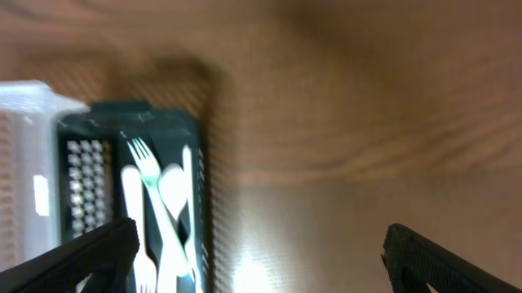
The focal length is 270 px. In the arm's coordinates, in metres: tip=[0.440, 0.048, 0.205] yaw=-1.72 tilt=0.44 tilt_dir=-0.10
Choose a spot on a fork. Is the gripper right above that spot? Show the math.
Fork: pixel (143, 265)
Spot straight below the gripper: (263, 177)
Gap right in the image ≈ -0.140 m
Gap up in the image ≈ -0.106 m
Image right, in the arm's axes = (cos(yaw), sin(yaw)) = (cos(-1.72), sin(-1.72)) = (-0.149, -0.989)
Image up, in the arm's axes = (-sin(yaw), cos(yaw)) = (0.989, -0.149)
Move = gap right * image right + gap up * image up = -0.140 * (-0.149, -0.989) + (-0.106) * (0.989, -0.149) = (-0.084, 0.154) m
Goal = tip + move = (0.440, 0.048) + (-0.084, 0.154) = (0.356, 0.202) m
Distance to move = sqrt((-0.084)^2 + 0.154^2) = 0.175 m
Lined up (within 0.02 m)? 0.175 >= 0.02, so no
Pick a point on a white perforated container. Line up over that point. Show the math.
White perforated container: pixel (35, 236)
Spot straight below the gripper: (263, 177)
Gap right in the image ≈ -0.274 m
Gap up in the image ≈ -0.075 m
Image right, in the arm's axes = (cos(yaw), sin(yaw)) = (cos(-1.72), sin(-1.72)) = (-0.149, -0.989)
Image up, in the arm's axes = (-sin(yaw), cos(yaw)) = (0.989, -0.149)
Move = gap right * image right + gap up * image up = -0.274 * (-0.149, -0.989) + (-0.075) * (0.989, -0.149) = (-0.033, 0.282) m
Goal = tip + move = (0.440, 0.048) + (-0.033, 0.282) = (0.407, 0.330) m
Distance to move = sqrt((-0.033)^2 + 0.282^2) = 0.284 m
Lined up before moving (within 0.02 m)? 0.284 >= 0.02, so no
